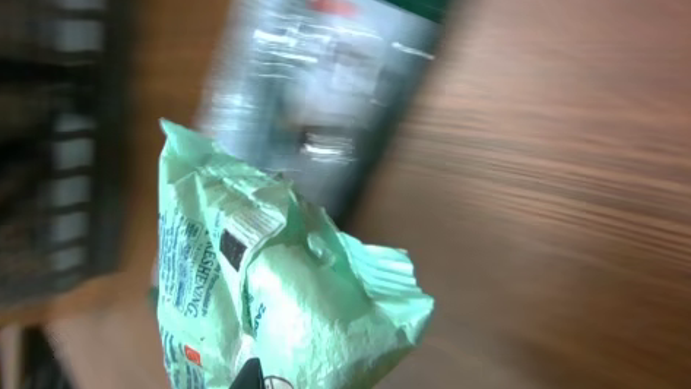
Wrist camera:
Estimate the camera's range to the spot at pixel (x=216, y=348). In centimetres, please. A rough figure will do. 10 cm
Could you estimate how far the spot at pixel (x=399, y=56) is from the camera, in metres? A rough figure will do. 0.20 m
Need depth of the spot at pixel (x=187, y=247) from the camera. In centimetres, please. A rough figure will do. 10 cm
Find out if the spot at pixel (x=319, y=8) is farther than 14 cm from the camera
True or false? true
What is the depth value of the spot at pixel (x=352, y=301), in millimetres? 76 mm
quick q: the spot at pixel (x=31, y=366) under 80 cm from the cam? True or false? false
